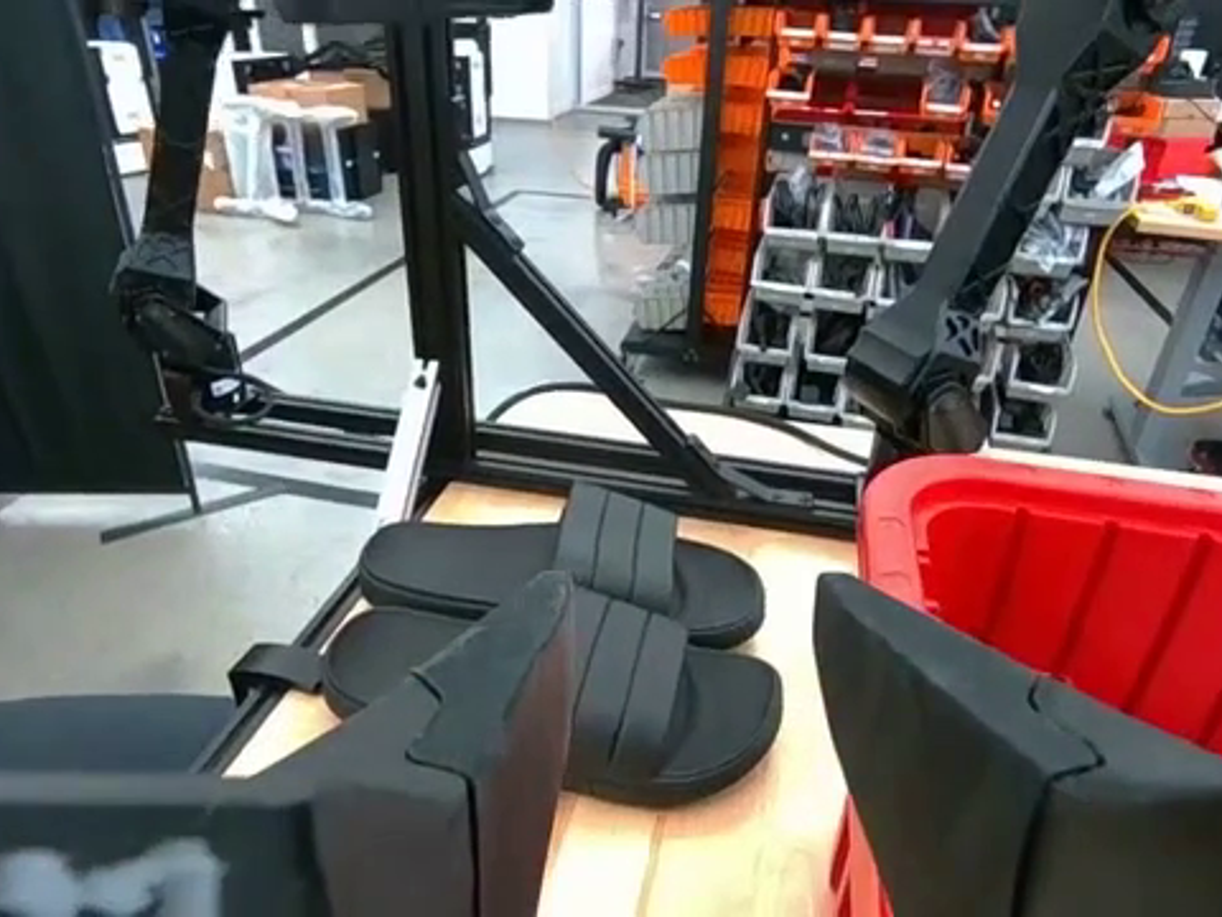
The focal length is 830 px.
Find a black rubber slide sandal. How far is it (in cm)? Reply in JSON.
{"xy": [441, 569], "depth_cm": 53.0}
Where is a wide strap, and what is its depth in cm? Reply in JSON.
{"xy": [617, 533], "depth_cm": 52.1}
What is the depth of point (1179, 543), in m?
0.302
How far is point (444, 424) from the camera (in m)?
0.656
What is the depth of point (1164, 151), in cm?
203.0
